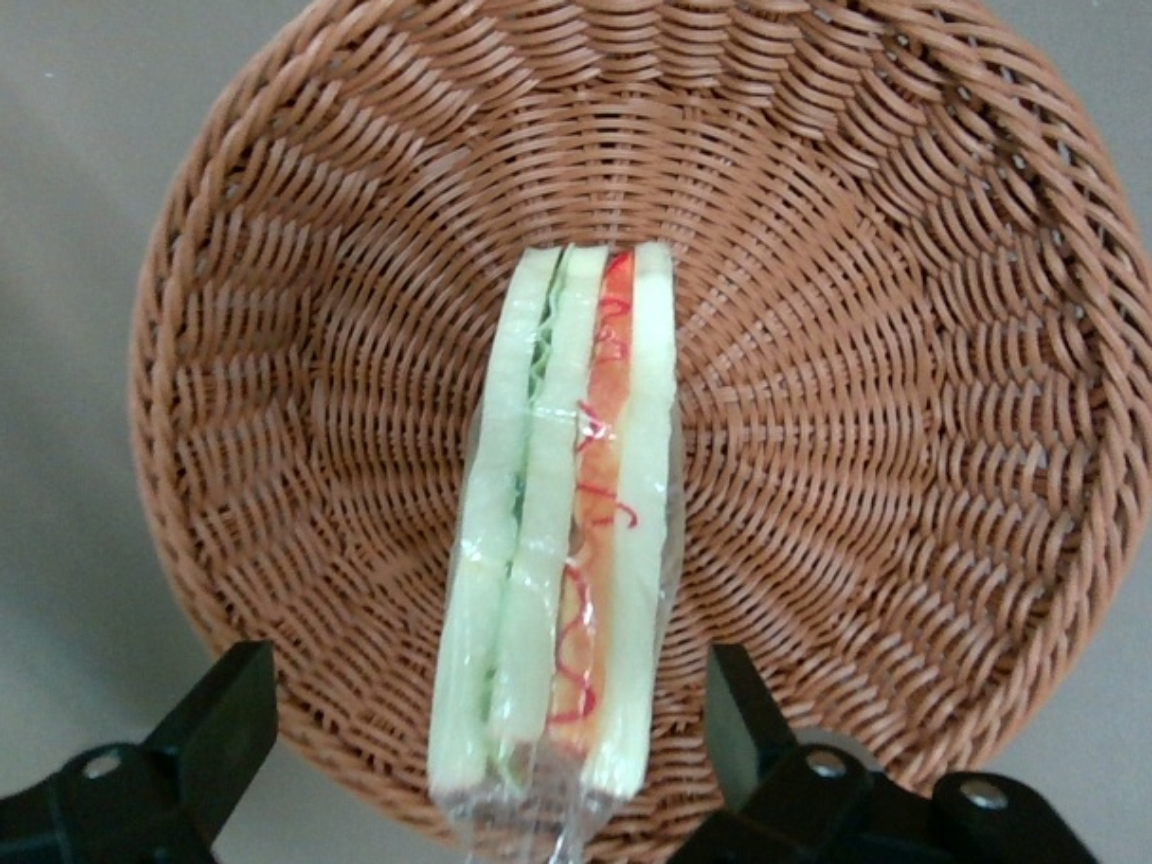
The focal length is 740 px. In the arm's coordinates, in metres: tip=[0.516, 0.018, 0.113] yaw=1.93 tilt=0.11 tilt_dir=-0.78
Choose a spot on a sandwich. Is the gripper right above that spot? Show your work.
Sandwich: at (565, 525)
Spot straight below the gripper: (496, 654)
Offset right in the image ≈ 0.014 m
Offset up in the image ≈ 0.024 m
Image right, in the arm's axes = (cos(yaw), sin(yaw)) = (cos(1.93), sin(1.93)) = (-0.352, 0.936)
Image up, in the arm's axes = (-sin(yaw), cos(yaw)) = (-0.936, -0.352)
Move = offset right · image right + offset up · image up = 0.014 · (-0.352, 0.936) + 0.024 · (-0.936, -0.352) = (-0.027, 0.005) m
Target = tip + move = (0.516, 0.018) + (-0.027, 0.005) = (0.489, 0.023) m
Length of the move = √((-0.027)² + 0.005²) = 0.027 m
Lined up (within 0.02 m)? 0.027 ≥ 0.02, so no
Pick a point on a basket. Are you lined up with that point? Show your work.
Basket: at (321, 334)
Spot straight below the gripper: (496, 654)
Offset right in the image ≈ -0.078 m
Offset up in the image ≈ 0.061 m
Image right, in the arm's axes = (cos(yaw), sin(yaw)) = (cos(1.93), sin(1.93)) = (-0.352, 0.936)
Image up, in the arm's axes = (-sin(yaw), cos(yaw)) = (-0.936, -0.352)
Move = offset right · image right + offset up · image up = -0.078 · (-0.352, 0.936) + 0.061 · (-0.936, -0.352) = (-0.030, -0.094) m
Target = tip + move = (0.516, 0.018) + (-0.030, -0.094) = (0.486, -0.076) m
Length of the move = √((-0.030)² + (-0.094)²) = 0.099 m
Lined up (within 0.02 m)? 0.099 ≥ 0.02, so no
